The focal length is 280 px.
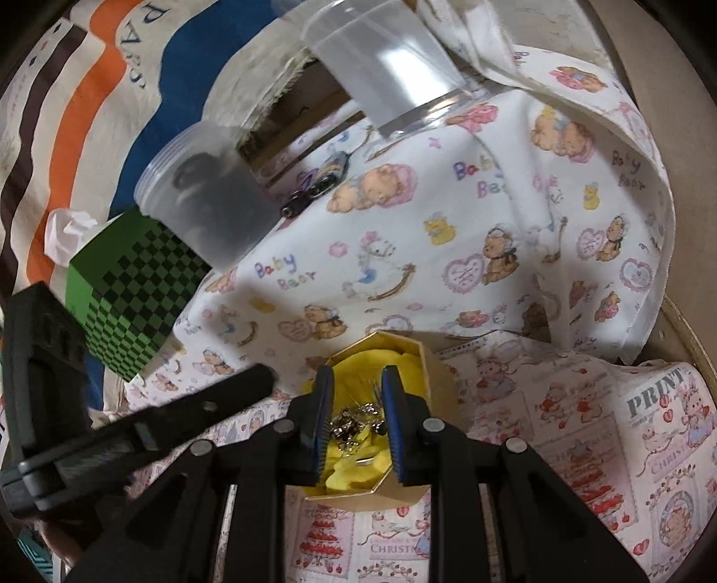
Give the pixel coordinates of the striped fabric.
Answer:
(111, 58)

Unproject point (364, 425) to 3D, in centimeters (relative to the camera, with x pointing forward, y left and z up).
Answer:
(17.6, -0.5, -8.5)

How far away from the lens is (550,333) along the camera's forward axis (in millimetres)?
155

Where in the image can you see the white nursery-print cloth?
[403,251]

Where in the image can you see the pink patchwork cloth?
(582, 425)

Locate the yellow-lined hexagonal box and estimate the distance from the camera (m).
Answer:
(437,363), 0.158 m

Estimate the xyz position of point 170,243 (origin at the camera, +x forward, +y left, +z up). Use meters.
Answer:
(0.263, 0.219, 0.070)

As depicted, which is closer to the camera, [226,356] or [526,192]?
[526,192]

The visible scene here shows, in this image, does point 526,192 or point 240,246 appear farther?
point 240,246

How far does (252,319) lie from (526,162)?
21.0 cm

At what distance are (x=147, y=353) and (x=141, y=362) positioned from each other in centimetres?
3.2

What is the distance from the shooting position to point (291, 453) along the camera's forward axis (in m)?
0.072

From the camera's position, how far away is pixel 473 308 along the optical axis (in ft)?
0.567

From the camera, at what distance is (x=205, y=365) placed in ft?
0.821

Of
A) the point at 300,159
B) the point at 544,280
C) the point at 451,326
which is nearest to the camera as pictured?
the point at 544,280

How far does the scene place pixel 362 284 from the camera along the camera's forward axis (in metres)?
0.164

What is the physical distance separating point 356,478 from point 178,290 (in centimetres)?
25.6

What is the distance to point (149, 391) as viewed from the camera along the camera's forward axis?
0.324 metres

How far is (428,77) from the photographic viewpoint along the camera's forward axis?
12.2 centimetres

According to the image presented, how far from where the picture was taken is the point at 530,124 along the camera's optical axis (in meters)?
0.093

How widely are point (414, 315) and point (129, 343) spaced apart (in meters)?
0.278
